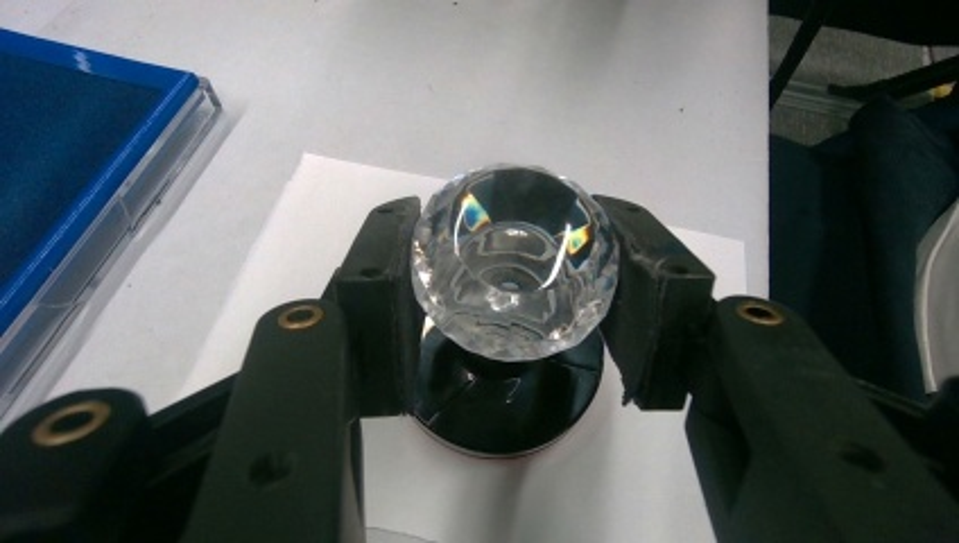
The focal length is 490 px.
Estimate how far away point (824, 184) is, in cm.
25.4
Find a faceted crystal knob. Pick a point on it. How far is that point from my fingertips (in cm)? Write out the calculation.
Where the fingertips would meet: at (501, 250), depth ≈ 10.8 cm
Faceted crystal knob: at (514, 243), depth ≈ 8.1 cm
Forward = object depth − fingertip depth = 8.1 − 10.8 = -2.7 cm
Right of the fingertips ≈ 0.1 cm
Down from the fingertips ≈ 0.0 cm
Total distance = √(forward² + right² + down²) = √((-2.7)² + 0.1² + 0.0²) = 2.7 cm
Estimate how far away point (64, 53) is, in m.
0.16
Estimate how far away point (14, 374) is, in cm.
12.3
